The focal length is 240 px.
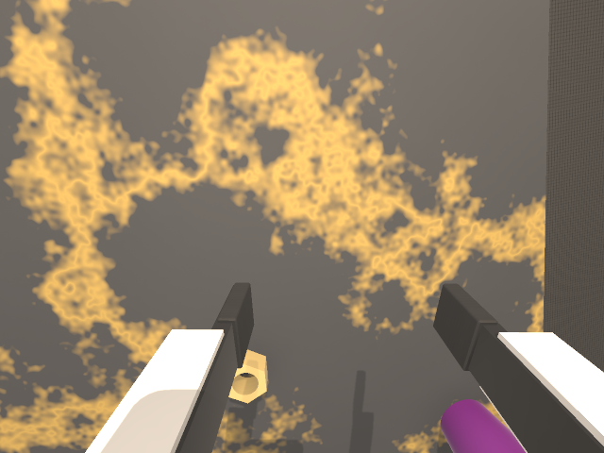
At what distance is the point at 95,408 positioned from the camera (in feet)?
0.652

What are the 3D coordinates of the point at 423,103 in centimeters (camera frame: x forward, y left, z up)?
(17.5, -9.0, 9.1)

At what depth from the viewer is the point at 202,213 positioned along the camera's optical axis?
0.176 meters

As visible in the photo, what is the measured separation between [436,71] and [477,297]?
7.51 inches

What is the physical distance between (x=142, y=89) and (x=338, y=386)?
28.2 cm

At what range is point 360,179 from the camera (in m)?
0.182

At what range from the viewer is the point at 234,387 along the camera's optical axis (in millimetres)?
190

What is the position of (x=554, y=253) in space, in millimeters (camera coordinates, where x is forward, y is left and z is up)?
(966, -1033, -110)

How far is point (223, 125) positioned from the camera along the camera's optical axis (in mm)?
166

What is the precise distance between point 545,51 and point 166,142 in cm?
28.5

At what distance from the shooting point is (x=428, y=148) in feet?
0.597

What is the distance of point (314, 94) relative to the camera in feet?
0.549

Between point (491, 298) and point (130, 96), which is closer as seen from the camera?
point (130, 96)

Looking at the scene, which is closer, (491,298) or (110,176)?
(110,176)

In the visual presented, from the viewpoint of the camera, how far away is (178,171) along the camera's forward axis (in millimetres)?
169

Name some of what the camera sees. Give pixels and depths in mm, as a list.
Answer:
- nut (250, 384): 199 mm

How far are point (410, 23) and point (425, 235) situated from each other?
0.154 m

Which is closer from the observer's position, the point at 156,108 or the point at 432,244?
the point at 156,108
